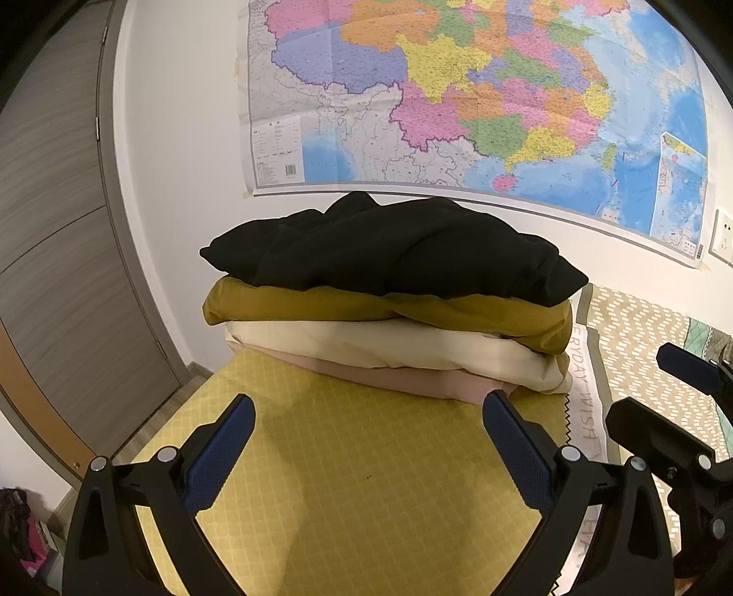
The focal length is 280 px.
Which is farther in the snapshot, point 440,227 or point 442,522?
point 440,227

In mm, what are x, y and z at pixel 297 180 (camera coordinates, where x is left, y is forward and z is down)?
(131, 473, -243)

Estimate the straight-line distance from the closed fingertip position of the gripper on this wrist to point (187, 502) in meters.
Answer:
0.095

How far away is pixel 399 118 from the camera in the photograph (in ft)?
1.178

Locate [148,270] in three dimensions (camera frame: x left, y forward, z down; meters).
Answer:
(0.846, 0.833, -0.156)

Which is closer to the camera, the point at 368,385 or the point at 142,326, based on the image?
the point at 368,385

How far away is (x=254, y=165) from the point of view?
0.480 meters

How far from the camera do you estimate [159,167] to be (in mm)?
563

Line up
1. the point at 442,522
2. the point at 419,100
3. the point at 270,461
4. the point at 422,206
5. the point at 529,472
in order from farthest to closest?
1. the point at 419,100
2. the point at 422,206
3. the point at 270,461
4. the point at 442,522
5. the point at 529,472

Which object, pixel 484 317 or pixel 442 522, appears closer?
pixel 442 522

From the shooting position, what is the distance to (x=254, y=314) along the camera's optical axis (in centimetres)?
30.1

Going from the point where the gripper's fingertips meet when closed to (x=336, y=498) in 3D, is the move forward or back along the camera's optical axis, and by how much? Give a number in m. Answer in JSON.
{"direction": "forward", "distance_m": 0.057}

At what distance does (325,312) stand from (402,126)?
1.046 feet

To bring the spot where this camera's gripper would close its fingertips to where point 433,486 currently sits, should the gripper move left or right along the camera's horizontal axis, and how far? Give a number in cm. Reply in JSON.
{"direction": "right", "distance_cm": 5.3}

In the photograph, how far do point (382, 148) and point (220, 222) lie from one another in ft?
1.411

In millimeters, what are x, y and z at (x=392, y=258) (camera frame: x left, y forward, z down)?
(-20, 228, -43)

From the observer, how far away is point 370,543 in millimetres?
153

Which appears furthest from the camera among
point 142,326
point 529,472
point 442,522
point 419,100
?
point 142,326

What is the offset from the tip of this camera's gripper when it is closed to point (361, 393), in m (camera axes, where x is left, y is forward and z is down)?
(0.006, 0.151, 0.050)

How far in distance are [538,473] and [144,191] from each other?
105.9 cm

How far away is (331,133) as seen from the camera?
405 mm

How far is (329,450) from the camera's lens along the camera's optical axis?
227mm

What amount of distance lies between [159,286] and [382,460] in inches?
43.18

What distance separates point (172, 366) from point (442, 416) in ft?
4.255

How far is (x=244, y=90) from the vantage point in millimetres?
391

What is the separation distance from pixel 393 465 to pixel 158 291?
44.79 inches

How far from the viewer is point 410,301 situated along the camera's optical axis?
0.237 m
